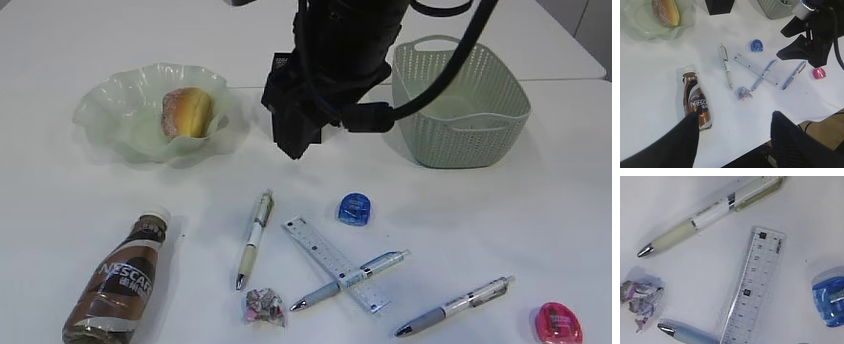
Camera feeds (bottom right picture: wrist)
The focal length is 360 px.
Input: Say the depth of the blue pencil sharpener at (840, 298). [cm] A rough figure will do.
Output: 29cm
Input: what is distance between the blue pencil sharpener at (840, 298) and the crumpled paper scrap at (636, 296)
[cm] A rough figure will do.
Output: 16cm
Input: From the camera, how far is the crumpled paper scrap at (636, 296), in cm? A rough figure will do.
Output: 28cm
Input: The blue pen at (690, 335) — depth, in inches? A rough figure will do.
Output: 12in
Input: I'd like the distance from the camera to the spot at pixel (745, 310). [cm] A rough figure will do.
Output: 30cm
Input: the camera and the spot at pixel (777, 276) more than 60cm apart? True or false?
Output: False
